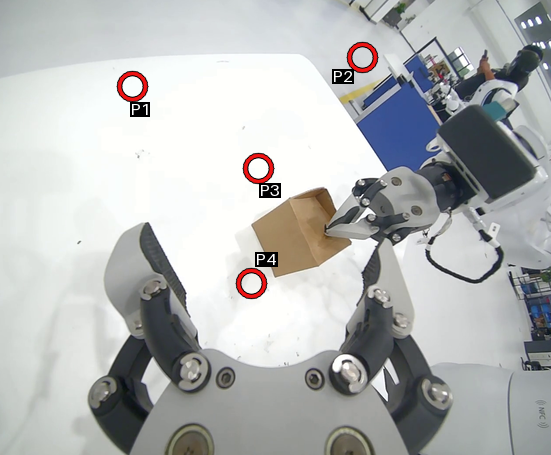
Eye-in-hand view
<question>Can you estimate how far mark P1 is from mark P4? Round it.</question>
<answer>12 in</answer>
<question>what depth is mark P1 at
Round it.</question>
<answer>10 in</answer>
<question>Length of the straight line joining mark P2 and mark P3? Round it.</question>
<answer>191 in</answer>
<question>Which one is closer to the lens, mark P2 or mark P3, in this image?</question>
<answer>mark P3</answer>
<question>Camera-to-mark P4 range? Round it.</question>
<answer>10 in</answer>
